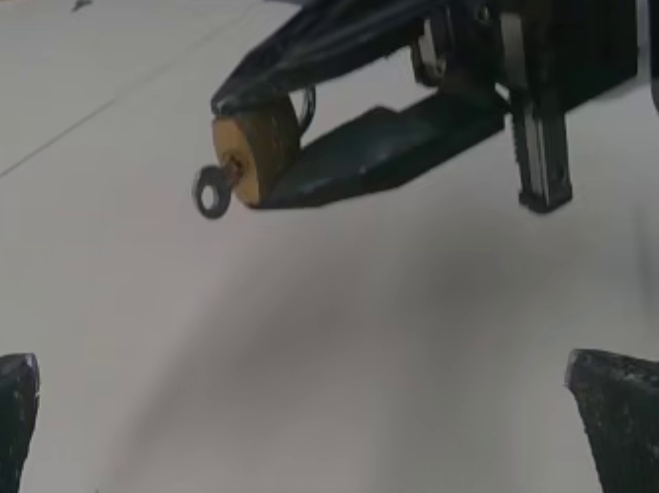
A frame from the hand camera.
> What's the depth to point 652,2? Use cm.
18.0 cm
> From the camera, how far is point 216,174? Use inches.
8.2 in
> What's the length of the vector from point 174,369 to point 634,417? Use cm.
21.5 cm
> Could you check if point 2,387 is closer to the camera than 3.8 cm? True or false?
false
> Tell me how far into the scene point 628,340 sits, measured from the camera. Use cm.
33.0 cm
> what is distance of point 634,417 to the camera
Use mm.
88 mm
